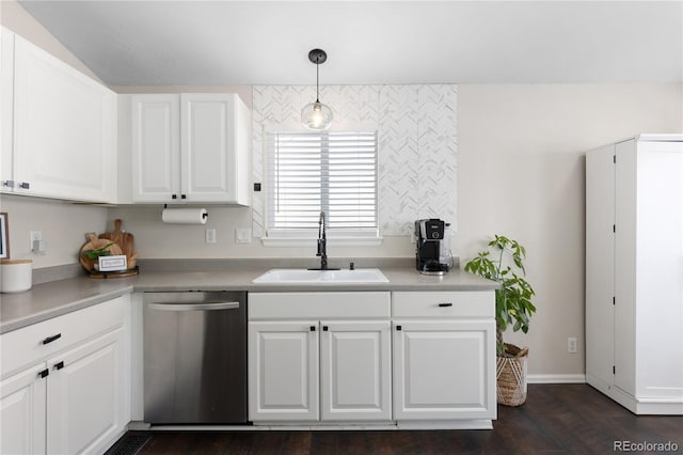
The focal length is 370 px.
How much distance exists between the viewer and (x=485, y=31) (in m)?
2.37

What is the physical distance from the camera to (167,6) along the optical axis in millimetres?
2191

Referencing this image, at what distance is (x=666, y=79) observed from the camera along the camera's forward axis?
2.79 meters

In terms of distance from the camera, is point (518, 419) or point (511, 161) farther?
point (511, 161)

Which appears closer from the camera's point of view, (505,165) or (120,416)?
(120,416)

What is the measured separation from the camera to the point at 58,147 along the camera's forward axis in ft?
6.43

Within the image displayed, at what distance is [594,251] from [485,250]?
76 centimetres

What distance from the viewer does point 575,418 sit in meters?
2.30

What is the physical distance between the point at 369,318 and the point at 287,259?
3.07 ft

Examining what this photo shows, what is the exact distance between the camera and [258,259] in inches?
110

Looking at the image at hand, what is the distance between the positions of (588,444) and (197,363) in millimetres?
2240

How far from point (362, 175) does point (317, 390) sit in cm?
156

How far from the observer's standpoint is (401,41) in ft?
7.97

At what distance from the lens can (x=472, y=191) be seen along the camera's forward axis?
9.32 ft

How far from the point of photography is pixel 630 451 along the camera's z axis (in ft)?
6.48

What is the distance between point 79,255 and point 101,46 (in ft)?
4.67

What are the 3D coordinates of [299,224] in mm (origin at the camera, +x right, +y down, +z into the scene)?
(-328, -21, 2850)

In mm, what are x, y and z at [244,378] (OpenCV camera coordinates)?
(-557, 871, 2109)

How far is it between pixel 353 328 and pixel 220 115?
1.63 m

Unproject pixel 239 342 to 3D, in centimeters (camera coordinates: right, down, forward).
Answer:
(-59, 66, 211)

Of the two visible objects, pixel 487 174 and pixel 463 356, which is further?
pixel 487 174
